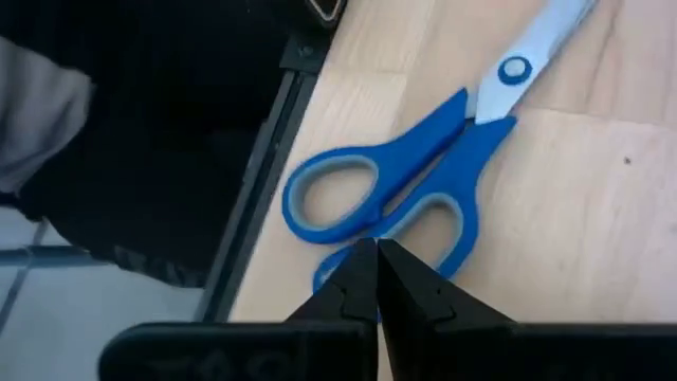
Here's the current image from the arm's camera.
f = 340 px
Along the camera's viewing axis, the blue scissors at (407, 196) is 13 cm out.
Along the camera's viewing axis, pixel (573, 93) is 12 cm out.
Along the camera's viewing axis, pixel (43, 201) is 50 cm out.
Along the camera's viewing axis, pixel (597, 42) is 12 cm out.
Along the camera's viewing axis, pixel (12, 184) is 50 cm out.
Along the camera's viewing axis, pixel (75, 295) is 136 cm out.
